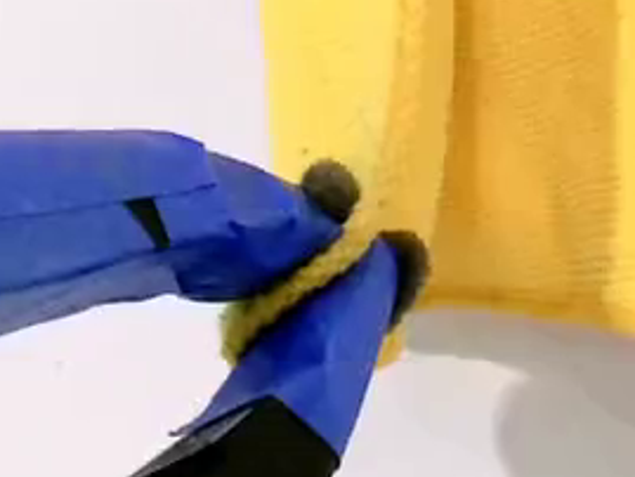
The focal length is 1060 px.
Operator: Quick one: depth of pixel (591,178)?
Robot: About 0.174 m.
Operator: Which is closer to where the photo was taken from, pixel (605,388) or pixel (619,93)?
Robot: Pixel (619,93).
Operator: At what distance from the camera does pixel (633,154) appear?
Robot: About 0.168 m.
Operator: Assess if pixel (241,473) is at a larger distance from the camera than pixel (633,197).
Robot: No.
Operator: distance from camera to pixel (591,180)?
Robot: About 0.174 m.
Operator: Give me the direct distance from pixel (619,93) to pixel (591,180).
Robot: About 0.015 m.
